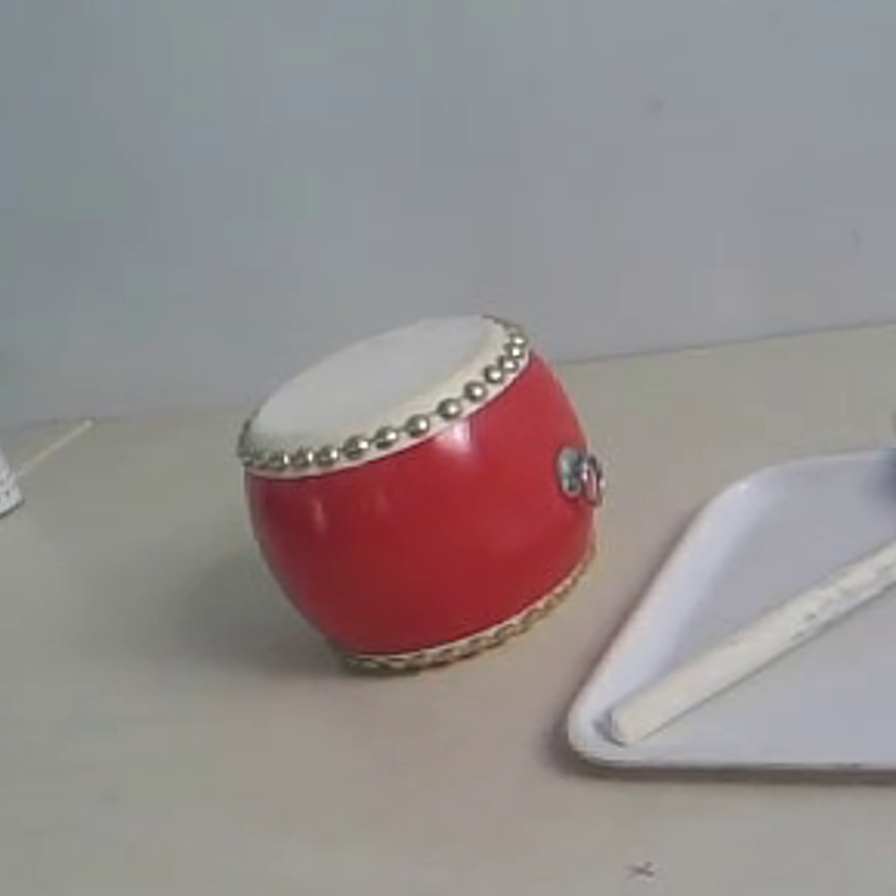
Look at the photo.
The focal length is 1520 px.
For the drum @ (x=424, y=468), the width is 13.6 centimeters.
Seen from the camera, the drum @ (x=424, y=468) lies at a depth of 56.5 centimeters.
